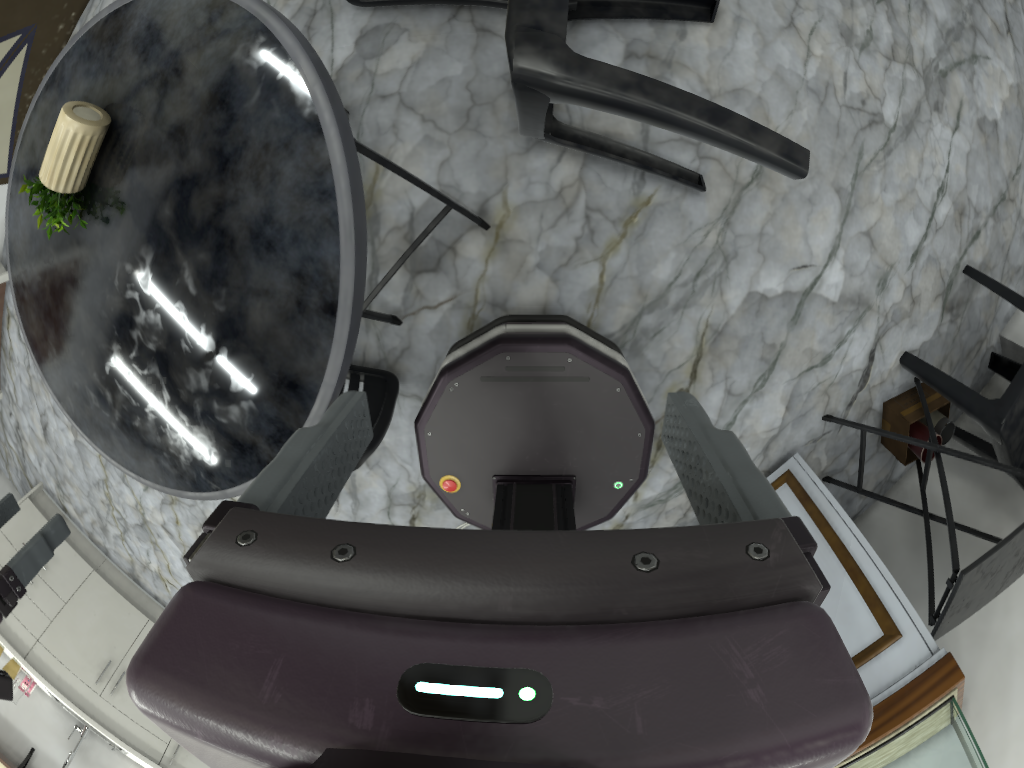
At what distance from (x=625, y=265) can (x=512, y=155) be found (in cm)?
36.8

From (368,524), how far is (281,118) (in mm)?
336

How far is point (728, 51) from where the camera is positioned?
30.45 inches

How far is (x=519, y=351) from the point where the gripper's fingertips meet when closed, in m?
0.682

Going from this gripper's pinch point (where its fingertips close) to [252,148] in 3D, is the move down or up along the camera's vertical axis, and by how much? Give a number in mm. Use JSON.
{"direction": "up", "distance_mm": 198}

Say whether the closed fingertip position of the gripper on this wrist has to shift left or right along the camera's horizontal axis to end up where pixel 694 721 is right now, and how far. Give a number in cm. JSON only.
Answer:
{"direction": "right", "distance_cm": 2.0}

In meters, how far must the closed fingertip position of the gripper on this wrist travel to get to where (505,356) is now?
0.685

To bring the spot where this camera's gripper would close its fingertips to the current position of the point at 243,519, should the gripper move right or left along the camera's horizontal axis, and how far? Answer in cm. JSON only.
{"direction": "left", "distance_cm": 5.4}

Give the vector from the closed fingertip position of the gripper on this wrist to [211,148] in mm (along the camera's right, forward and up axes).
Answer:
(-250, 114, 207)

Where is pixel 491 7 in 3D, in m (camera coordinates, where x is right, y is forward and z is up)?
(-0.047, 0.770, 0.860)

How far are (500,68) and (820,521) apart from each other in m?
1.356

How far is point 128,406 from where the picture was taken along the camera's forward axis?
15.19 inches

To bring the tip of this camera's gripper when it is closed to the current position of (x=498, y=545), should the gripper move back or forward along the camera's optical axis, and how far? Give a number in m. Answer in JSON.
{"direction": "back", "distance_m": 0.092}

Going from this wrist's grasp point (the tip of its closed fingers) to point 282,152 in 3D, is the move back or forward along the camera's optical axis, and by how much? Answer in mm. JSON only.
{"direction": "forward", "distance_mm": 118}

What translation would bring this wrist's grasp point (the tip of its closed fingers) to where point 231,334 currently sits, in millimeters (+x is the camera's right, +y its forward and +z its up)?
(-252, 182, 56)

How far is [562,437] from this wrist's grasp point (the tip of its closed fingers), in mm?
762

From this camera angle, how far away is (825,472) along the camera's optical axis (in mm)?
1236

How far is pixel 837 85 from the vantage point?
76.4 cm

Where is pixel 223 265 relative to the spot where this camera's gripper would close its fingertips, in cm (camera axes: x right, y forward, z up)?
(-24.8, 15.6, 11.3)

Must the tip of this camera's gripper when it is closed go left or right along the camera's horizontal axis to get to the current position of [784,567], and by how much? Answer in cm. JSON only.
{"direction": "right", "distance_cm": 4.5}
